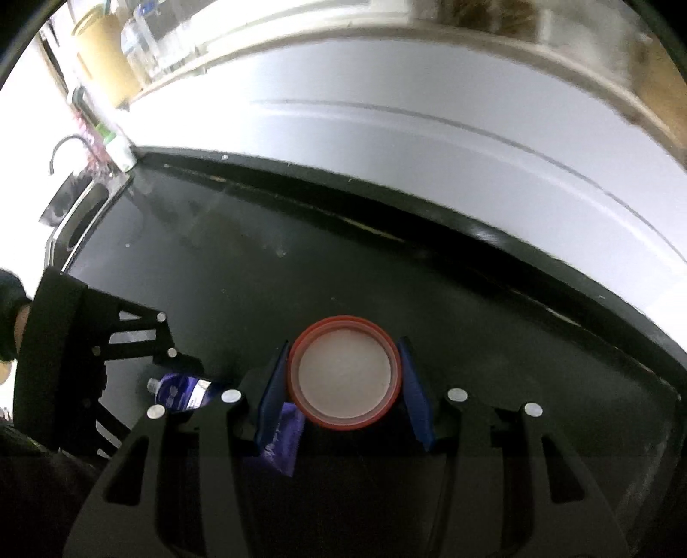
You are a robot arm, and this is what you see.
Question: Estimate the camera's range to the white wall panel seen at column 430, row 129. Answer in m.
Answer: Maybe 0.137 metres.

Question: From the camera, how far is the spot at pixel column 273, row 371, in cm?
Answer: About 9.3 centimetres.

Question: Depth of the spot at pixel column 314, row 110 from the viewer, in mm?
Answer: 170 millimetres from the camera.

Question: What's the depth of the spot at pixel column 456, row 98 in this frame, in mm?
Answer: It's about 109 millimetres away.

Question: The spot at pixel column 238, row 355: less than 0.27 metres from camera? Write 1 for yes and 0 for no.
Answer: 1

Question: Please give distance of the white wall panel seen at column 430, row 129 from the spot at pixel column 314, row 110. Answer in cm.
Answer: roughly 9.0 centimetres

